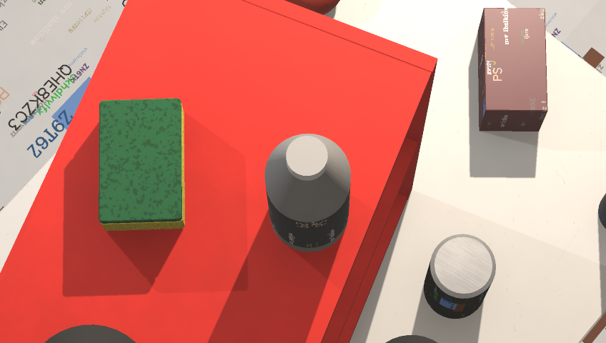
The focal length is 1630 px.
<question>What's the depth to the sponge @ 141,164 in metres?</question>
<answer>1.31 meters</answer>
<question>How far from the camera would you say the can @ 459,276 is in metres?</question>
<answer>1.62 meters</answer>
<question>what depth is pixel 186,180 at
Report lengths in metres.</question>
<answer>1.34 meters</answer>
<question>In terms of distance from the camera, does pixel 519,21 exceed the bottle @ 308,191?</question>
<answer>Yes</answer>
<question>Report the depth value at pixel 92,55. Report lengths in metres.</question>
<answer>2.52 meters</answer>
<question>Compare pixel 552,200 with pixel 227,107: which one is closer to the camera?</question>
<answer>Pixel 227,107</answer>
